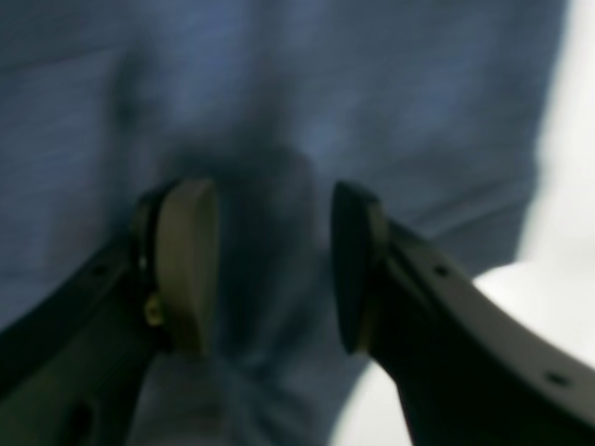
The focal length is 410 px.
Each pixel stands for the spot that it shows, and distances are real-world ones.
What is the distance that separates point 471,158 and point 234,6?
8.9cm

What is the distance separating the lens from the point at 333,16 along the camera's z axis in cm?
12.8

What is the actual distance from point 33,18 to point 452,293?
0.467 feet

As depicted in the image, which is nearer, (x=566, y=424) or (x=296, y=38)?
(x=566, y=424)

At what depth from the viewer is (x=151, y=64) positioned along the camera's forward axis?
0.407 ft

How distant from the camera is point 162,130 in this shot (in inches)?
4.95

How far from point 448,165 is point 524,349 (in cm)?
8.6

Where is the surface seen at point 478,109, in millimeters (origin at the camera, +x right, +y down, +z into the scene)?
(59, -37, 138)

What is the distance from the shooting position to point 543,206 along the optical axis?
153 mm

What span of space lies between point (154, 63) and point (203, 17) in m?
0.020

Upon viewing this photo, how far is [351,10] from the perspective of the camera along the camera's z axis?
0.422 feet

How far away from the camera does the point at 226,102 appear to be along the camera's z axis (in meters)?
0.125

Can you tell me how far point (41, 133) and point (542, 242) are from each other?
180mm

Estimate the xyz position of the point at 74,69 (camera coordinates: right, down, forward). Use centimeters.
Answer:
(-7.0, -4.8, 12.4)

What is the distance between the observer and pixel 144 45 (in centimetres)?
12.4

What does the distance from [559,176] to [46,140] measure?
17.7cm

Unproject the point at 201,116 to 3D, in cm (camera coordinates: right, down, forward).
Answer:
(-3.0, -3.3, 12.6)

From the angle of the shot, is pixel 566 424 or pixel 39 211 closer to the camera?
pixel 566 424

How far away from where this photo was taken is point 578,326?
0.557 ft

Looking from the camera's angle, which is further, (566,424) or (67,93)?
(67,93)

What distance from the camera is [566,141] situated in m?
0.153
